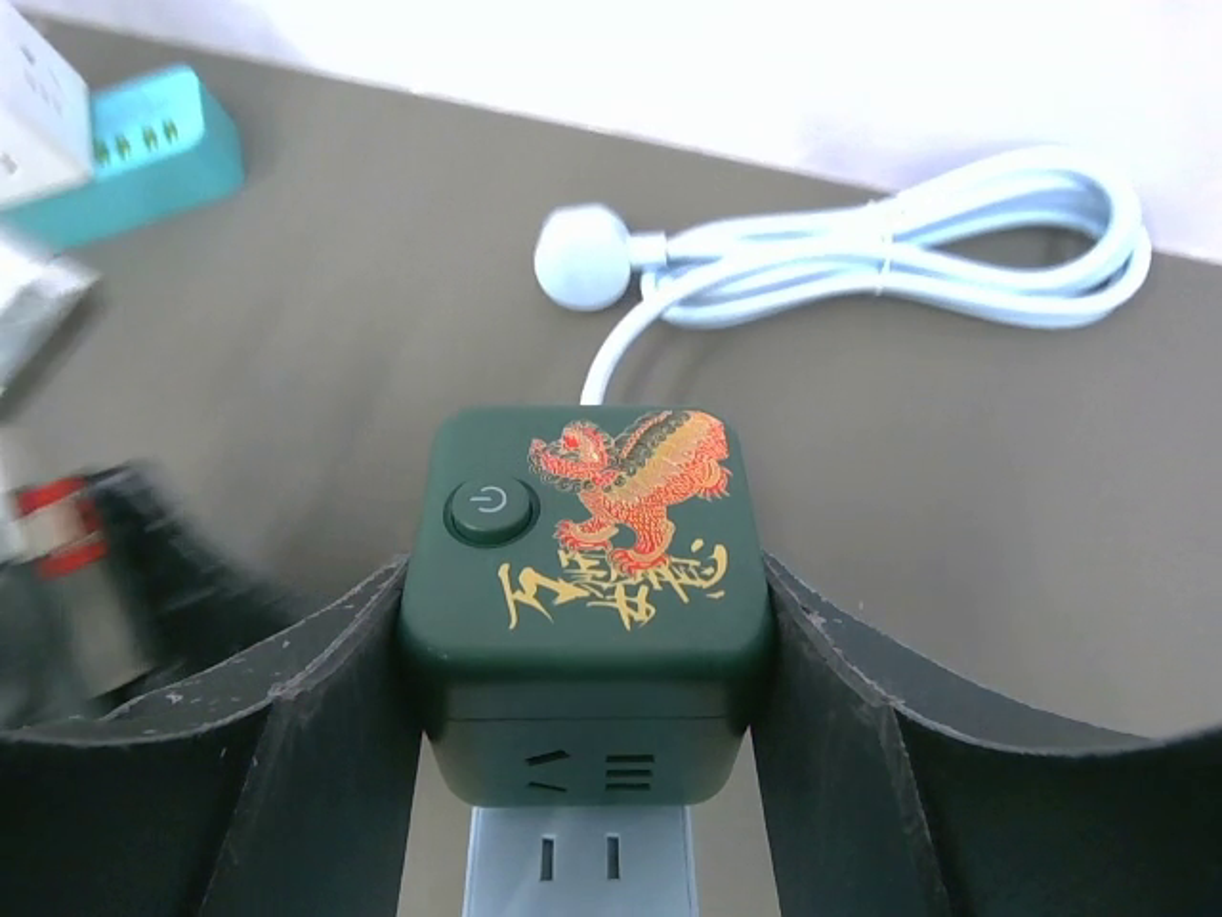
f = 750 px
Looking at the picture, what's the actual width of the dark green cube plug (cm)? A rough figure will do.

5 centimeters

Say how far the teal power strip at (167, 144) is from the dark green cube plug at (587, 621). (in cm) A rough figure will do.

32 centimeters

